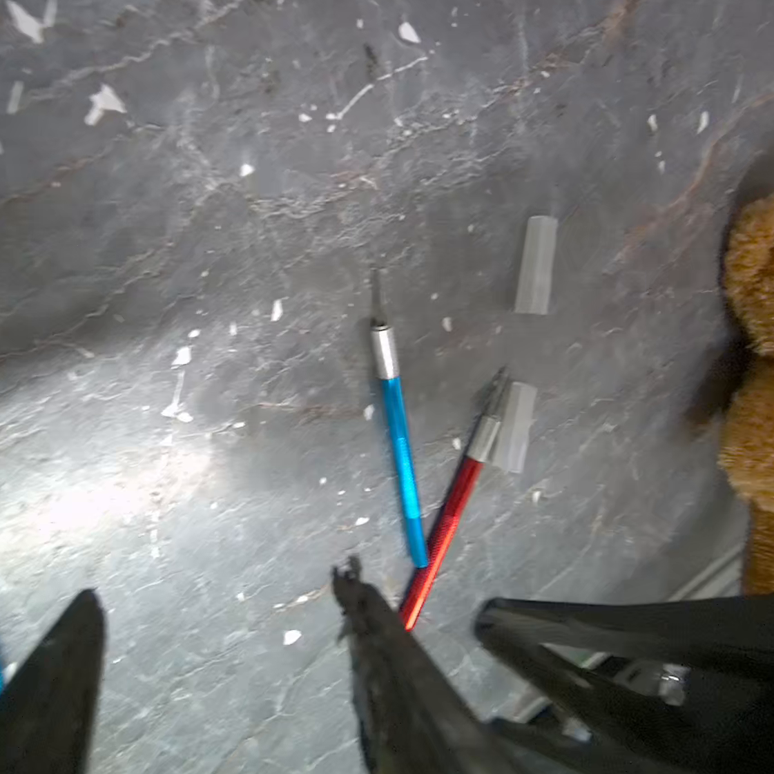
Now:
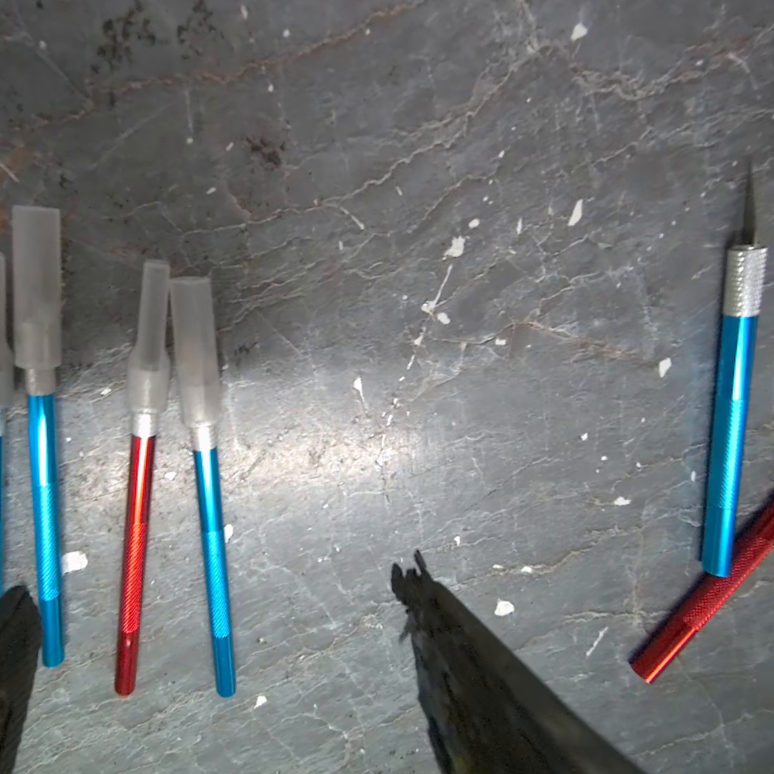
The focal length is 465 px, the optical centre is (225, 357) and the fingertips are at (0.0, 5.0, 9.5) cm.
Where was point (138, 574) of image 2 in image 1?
out of view
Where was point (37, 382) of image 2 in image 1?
out of view
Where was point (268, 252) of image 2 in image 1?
out of view
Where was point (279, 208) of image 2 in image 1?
out of view
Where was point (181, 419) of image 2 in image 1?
out of view
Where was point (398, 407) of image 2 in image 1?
[161, 503]
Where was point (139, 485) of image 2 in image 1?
out of view
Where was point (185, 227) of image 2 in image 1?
out of view
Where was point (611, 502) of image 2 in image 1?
[354, 524]
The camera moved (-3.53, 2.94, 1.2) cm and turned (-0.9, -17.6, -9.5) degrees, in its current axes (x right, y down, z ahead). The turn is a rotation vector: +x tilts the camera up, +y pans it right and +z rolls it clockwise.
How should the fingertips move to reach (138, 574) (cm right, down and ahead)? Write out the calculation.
Match in image 1: out of view, so can't triangulate
Depth ≈ 15.1 cm
Right of the camera ≈ -2.8 cm
Down from the camera ≈ 6.6 cm
From the fingertips = (right, down, depth) - fingertips = (-2.8, 6.6, 15.1) - (0.0, 5.0, 9.5) = (-2.8, 1.6, 5.6) cm
Between the fingers? no
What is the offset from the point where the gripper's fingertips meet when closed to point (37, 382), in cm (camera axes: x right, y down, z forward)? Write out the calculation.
Match in image 1: out of view, so can't triangulate
Depth ≈ 13.0 cm
Right of the camera = (x - centre x) × depth / focal length = (37 - 225) × 13.0 / 465 = -5.3 cm
Down from the camera = (y - centre y) × depth / focal length = (382 - 357) × 13.0 / 465 = 0.7 cm
From the fingertips = (right, down, depth) - fingertips = (-5.3, 0.7, 13.0) - (0.0, 5.0, 9.5) = (-5.3, -4.3, 3.5) cm
Between the fingers? no
